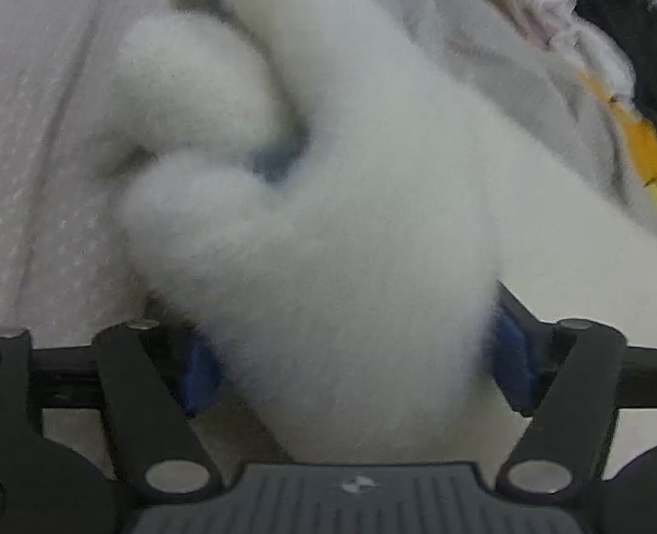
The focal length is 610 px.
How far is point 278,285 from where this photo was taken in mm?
109

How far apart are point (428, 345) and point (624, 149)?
0.474 m

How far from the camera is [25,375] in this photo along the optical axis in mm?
86

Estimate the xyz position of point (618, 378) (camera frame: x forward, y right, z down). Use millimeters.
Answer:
(88, 44, 19)

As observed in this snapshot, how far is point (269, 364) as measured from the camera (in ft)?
0.376

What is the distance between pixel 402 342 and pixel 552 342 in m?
0.028

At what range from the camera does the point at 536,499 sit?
0.062m

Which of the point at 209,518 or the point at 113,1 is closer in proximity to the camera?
the point at 209,518

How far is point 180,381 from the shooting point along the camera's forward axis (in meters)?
0.103

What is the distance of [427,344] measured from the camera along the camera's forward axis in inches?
4.64

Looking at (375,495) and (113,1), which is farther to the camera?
(113,1)

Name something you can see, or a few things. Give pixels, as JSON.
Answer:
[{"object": "fluffy white garment", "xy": [362, 228]}]

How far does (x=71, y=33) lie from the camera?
19.2cm

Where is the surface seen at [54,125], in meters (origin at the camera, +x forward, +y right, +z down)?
(0.174, -0.085, -0.041)

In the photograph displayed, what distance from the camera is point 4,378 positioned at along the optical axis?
8.4 cm

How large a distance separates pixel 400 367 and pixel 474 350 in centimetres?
1.7

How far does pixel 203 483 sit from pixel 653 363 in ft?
0.245
